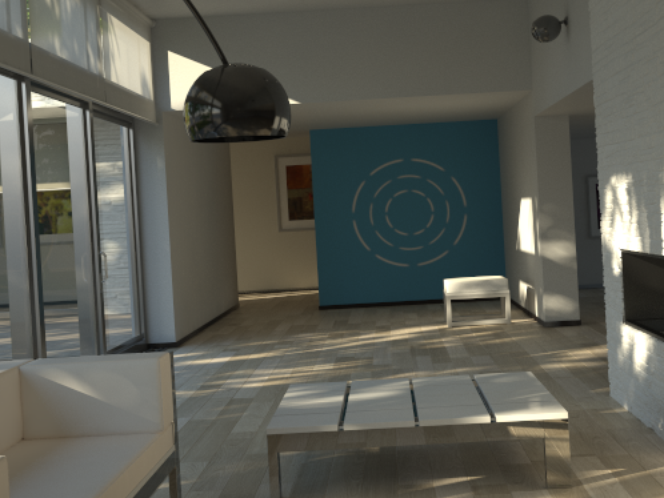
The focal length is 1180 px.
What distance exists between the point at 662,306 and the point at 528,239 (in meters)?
5.43

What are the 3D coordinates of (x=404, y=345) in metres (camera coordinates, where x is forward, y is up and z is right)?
(10.12, -0.83, 0.62)

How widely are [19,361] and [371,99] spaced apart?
6.67 m

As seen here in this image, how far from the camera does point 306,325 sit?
12502mm

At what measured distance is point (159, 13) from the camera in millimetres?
10665

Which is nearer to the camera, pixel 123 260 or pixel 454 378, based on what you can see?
pixel 454 378

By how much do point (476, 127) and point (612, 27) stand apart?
8.06 m

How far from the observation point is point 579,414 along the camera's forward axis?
20.9 ft

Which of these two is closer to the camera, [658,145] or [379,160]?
[658,145]

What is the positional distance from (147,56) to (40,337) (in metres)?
4.25

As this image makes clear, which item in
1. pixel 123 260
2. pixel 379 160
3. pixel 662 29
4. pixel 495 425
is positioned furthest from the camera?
pixel 379 160

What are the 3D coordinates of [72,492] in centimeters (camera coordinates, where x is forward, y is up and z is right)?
(358, -73, -77)

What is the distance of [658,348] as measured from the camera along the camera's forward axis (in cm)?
557

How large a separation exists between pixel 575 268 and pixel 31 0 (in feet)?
18.8

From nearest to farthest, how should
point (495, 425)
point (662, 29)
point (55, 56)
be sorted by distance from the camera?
point (495, 425) → point (662, 29) → point (55, 56)

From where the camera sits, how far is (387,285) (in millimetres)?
14368

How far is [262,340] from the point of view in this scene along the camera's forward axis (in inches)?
444

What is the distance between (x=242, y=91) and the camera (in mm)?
2981

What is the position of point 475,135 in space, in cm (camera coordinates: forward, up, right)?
(1426, 138, 174)

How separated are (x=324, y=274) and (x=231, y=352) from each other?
4107 mm

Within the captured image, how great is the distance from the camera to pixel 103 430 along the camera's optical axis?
4500 millimetres

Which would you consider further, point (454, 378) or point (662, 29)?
point (454, 378)

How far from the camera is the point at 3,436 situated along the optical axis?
14.1 feet
